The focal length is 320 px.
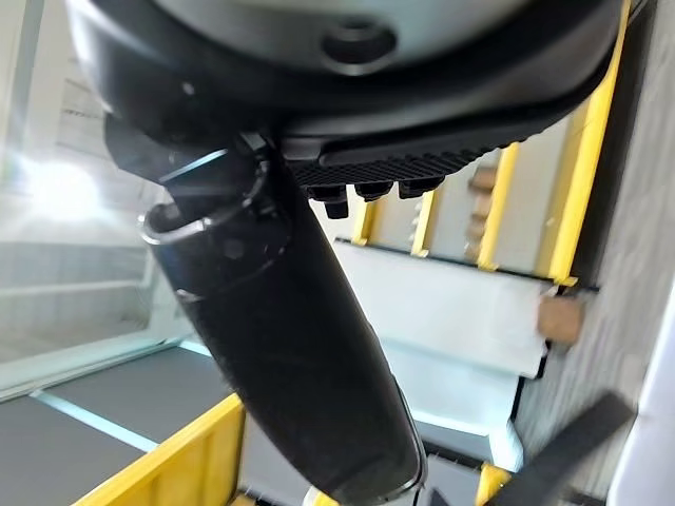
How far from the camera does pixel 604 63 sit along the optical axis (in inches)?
2.03

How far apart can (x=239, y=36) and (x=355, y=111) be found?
0.062 ft

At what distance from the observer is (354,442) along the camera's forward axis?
7.1 cm

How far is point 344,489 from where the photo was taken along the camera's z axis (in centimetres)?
8.0

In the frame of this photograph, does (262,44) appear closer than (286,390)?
Yes

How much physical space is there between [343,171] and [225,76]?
33 mm

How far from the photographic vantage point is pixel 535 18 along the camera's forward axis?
4.3 centimetres

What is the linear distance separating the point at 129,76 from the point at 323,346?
0.053 meters

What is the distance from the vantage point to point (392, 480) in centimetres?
8.3

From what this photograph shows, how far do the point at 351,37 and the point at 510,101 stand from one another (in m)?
0.028

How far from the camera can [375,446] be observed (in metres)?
0.074

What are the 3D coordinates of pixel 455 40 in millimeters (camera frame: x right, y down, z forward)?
(16, -30, 44)

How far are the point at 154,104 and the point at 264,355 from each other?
4.6 cm

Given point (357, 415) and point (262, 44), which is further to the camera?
point (357, 415)

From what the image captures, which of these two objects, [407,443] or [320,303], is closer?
[320,303]

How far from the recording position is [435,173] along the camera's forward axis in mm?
78

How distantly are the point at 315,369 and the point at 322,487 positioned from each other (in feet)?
0.124

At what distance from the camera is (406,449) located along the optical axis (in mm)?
81

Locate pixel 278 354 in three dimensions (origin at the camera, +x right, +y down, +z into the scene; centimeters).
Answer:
(-1.1, 1.8, 6.2)

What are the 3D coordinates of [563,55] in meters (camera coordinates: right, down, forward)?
(0.033, -0.030, 0.046)

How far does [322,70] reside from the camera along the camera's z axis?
4.6 centimetres
